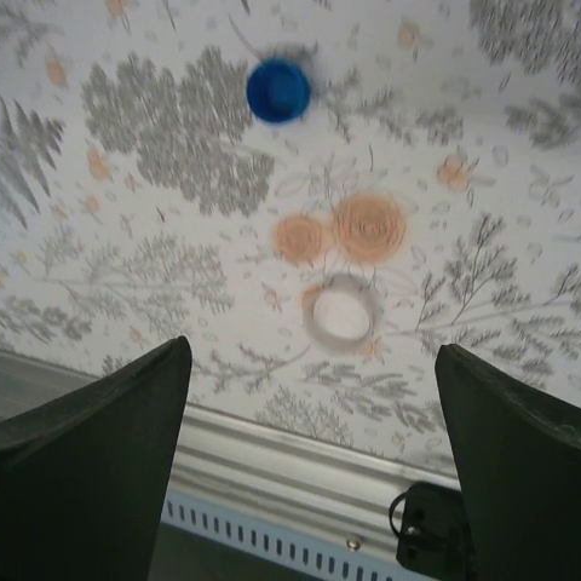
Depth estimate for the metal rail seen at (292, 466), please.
I'd say 33.8 centimetres.
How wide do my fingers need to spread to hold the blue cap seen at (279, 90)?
Somewhere near 3.3 centimetres.
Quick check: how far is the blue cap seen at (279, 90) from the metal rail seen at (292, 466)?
I get 24.8 centimetres.
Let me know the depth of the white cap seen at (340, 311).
It's roughly 28.1 centimetres from the lens.
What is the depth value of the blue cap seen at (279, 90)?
24.5 centimetres or so.
